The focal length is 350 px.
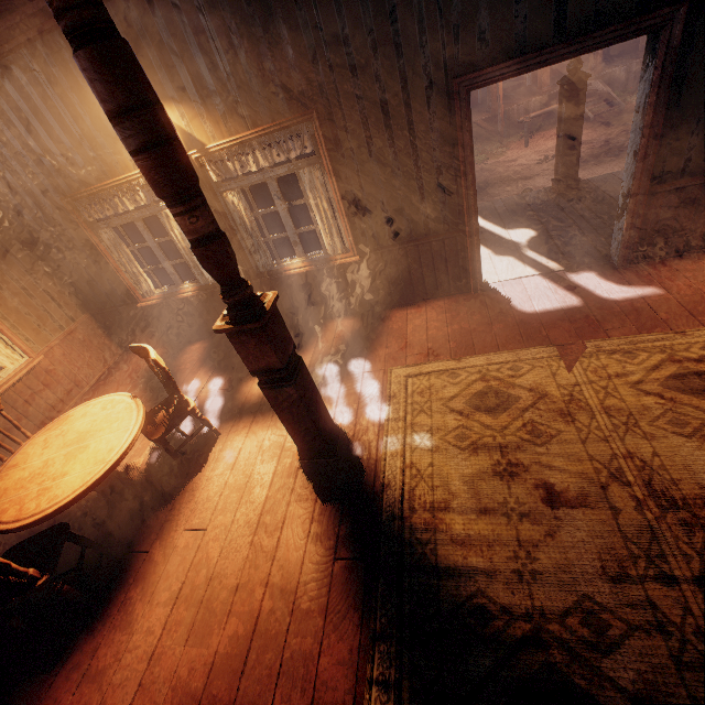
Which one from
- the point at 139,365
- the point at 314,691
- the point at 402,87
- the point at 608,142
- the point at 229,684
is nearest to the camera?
the point at 314,691

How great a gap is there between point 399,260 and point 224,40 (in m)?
2.80

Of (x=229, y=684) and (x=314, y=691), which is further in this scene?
(x=229, y=684)

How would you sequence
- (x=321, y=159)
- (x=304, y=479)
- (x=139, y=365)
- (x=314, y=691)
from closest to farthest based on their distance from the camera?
(x=314, y=691), (x=304, y=479), (x=321, y=159), (x=139, y=365)

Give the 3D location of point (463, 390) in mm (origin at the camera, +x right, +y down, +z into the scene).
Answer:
(1071, 368, 3410)

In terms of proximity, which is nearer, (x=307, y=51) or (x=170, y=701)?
(x=170, y=701)

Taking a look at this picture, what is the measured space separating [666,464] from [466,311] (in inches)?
97.2

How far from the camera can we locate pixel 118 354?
20.4ft

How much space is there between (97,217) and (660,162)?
21.4 ft

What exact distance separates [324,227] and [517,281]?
8.41 ft

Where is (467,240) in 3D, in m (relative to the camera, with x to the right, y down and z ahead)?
(1.37, -1.33, 4.20)

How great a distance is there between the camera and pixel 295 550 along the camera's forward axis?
8.90 ft

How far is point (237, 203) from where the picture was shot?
4.29 metres

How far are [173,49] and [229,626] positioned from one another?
16.5ft

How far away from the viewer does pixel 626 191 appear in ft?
12.5

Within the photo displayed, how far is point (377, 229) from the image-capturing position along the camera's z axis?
4332 millimetres

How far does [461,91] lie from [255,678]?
486 cm

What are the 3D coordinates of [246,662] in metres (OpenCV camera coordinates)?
(-0.68, 1.98, 2.25)

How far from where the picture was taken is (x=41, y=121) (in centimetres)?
403

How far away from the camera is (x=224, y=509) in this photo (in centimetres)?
318

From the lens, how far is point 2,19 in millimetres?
3385

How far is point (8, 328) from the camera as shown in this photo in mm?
4699

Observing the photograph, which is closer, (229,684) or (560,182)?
(229,684)
